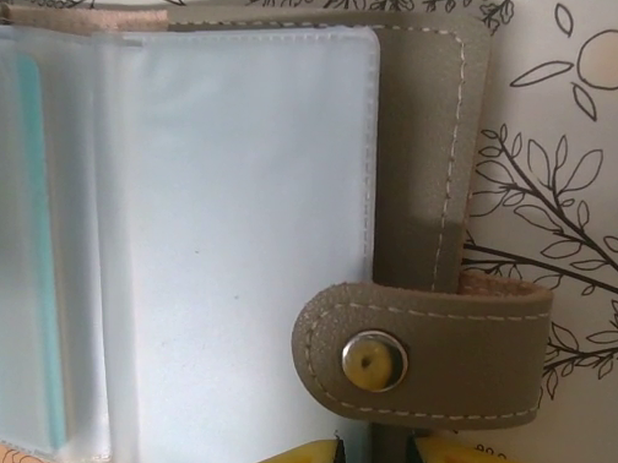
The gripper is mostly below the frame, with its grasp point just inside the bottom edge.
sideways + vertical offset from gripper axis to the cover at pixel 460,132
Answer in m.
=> Move the gripper 0.013 meters to the right and 0.061 meters up.
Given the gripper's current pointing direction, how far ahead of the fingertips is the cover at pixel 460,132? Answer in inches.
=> Looks like 0.3 inches.
